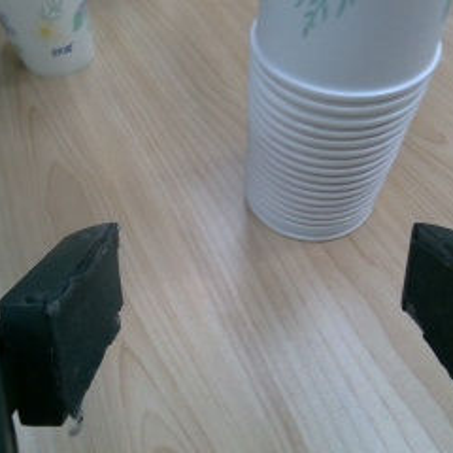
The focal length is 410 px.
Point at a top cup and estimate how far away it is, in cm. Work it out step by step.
Location: (342, 44)
Endpoints: (259, 46), (436, 46)
Apparent size = 436 - 259 = 177 px
True size ≈ 6.1 cm
Distance from the camera = focal length · true size / apparent size = 410 · 6.1 / 177 = 14.1 cm
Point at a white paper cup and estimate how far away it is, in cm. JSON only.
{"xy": [46, 25], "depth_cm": 26.6}
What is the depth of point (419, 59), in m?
0.138
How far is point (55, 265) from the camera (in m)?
0.077
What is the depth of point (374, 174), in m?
0.185
